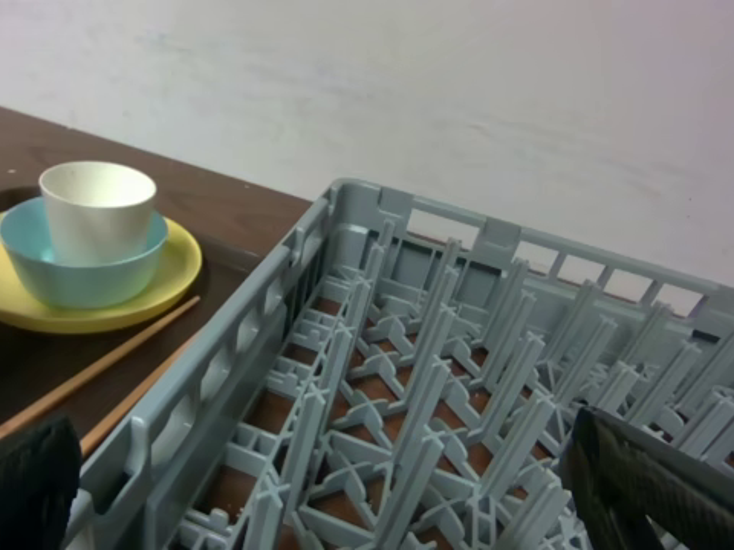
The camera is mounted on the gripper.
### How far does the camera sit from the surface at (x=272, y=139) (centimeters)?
60.6 cm

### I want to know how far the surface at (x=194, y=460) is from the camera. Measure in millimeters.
228 mm

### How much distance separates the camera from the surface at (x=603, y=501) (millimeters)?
90 mm

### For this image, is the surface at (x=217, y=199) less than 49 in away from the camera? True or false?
true

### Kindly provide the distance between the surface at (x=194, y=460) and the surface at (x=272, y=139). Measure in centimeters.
45.8 cm

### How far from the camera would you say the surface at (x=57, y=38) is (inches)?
23.9 in

